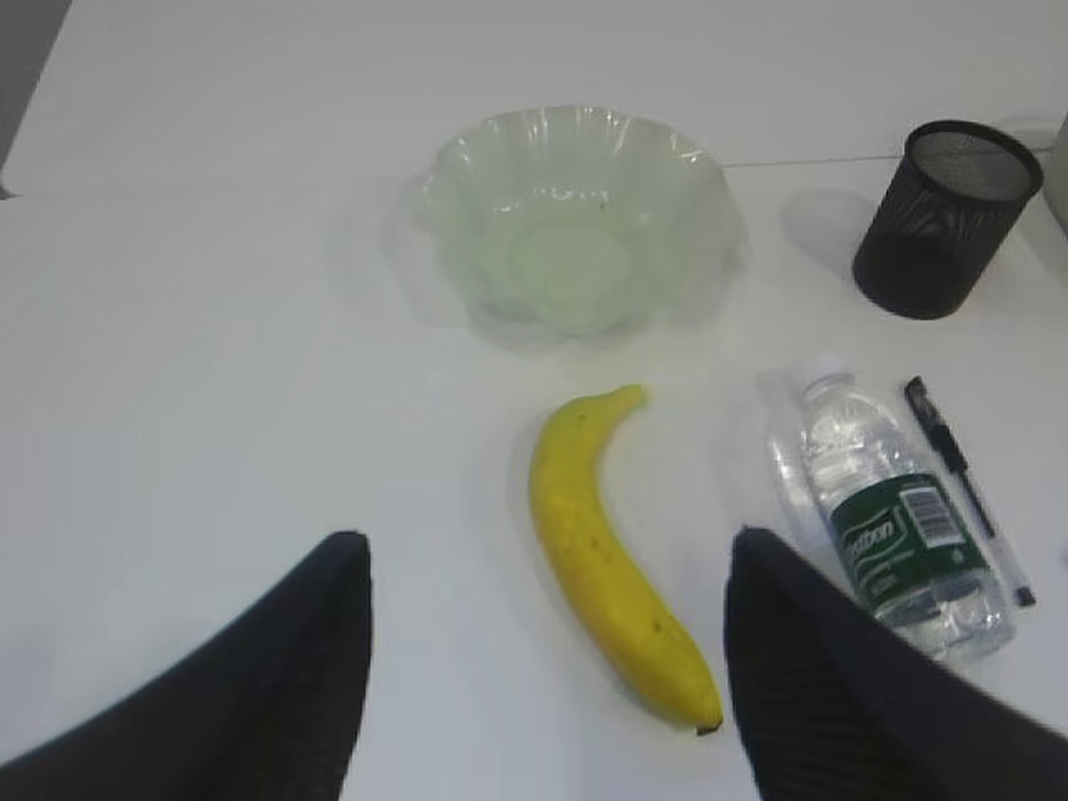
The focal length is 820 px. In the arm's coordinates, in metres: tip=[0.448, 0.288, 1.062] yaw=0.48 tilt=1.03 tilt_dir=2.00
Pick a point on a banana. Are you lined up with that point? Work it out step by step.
Banana: at (611, 559)
Where the gripper would land, going straight down: below the image
Offset right in the image ≈ 0.055 m
Offset up in the image ≈ 0.126 m
Image right, in the arm's axes = (cos(yaw), sin(yaw)) = (cos(0.48), sin(0.48)) = (0.887, 0.462)
Image up, in the arm's axes = (-sin(yaw), cos(yaw)) = (-0.462, 0.887)
Move = offset right × image right + offset up × image up = 0.055 × (0.887, 0.462) + 0.126 × (-0.462, 0.887) = (-0.009, 0.137) m
New position = tip + move = (0.448, 0.288) + (-0.009, 0.137) = (0.439, 0.425) m
Length of the move = √((-0.009)² + 0.137²) = 0.137 m
Lined up (within 0.02 m)? 0.137 ≥ 0.02, so no
